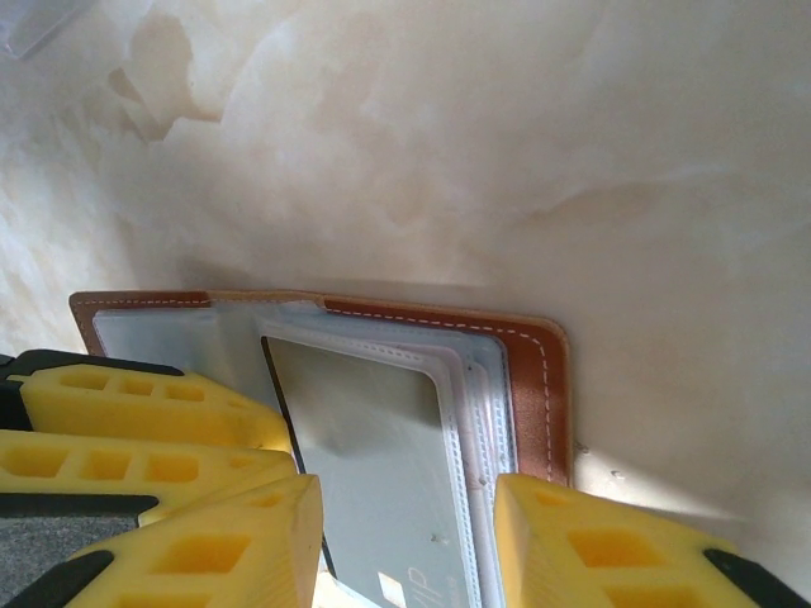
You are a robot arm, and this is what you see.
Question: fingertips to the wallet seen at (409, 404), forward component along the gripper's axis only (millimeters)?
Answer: I'd say 18mm.

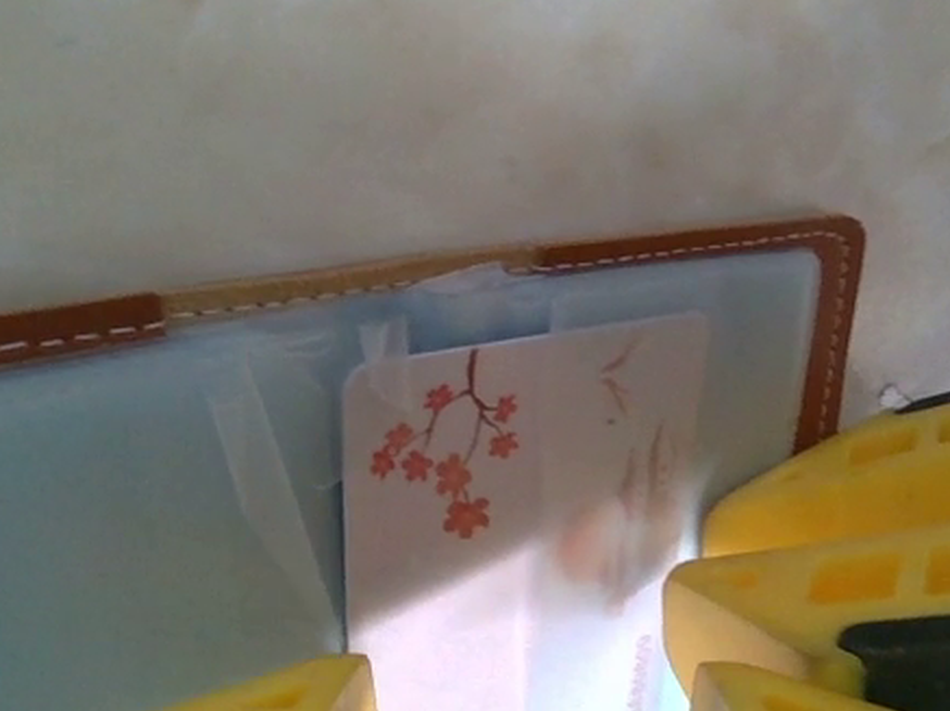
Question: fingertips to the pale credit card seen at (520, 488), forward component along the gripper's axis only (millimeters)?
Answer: I'd say 23mm.

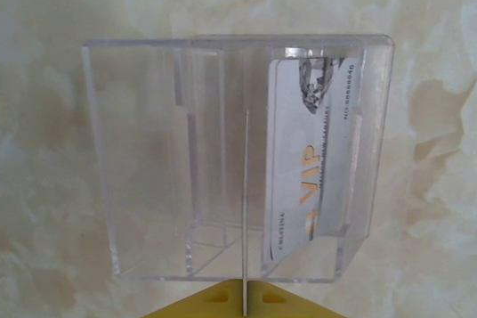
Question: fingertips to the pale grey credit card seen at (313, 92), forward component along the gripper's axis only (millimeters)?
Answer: I'd say 75mm.

